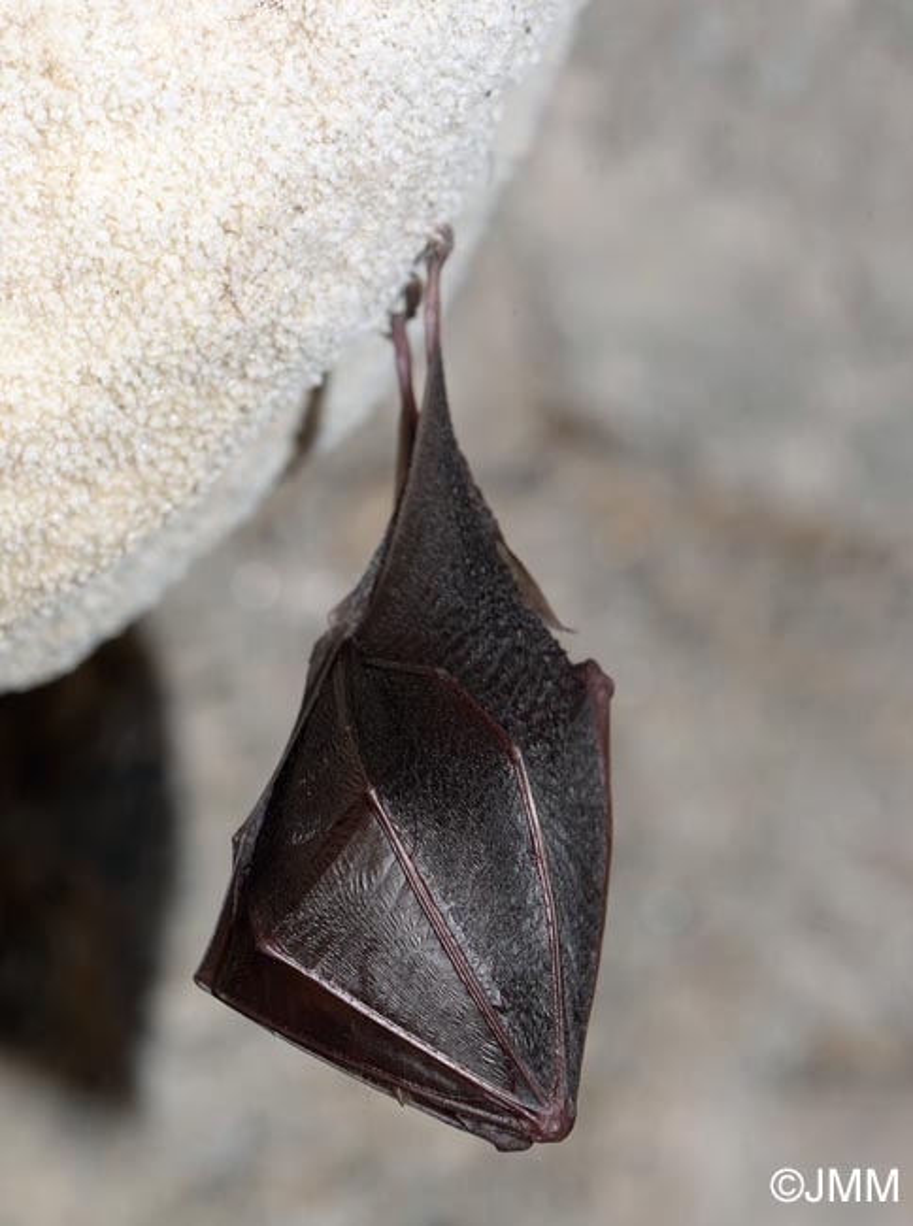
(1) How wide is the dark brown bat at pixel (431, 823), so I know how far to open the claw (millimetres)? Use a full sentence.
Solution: The true width of the dark brown bat at pixel (431, 823) is 29 millimetres.
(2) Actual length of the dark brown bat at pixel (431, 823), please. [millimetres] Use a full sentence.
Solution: A ruler laid along the dark brown bat at pixel (431, 823) would read about 70 millimetres.
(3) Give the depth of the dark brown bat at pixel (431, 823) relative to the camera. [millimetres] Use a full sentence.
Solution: The camera is separated from the dark brown bat at pixel (431, 823) by 174 millimetres.
